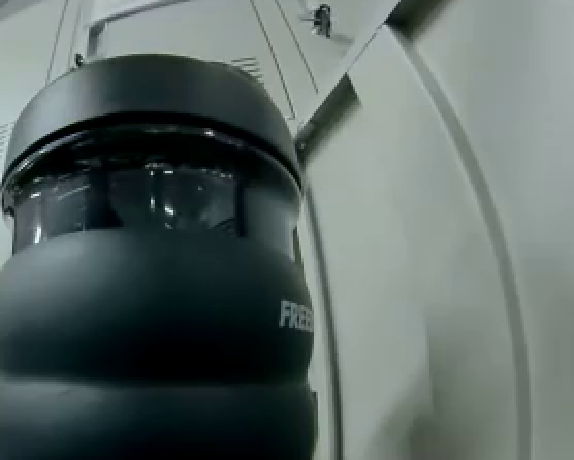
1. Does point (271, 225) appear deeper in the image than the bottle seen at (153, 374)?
yes
